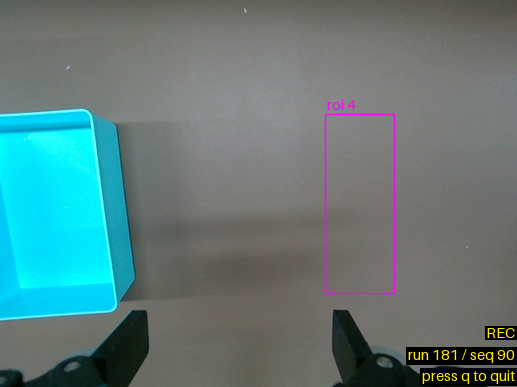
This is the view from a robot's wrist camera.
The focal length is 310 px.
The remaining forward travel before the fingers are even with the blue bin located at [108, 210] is 0.325 m.
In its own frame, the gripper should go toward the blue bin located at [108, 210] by 0.228 m to the left and 0.013 m up.
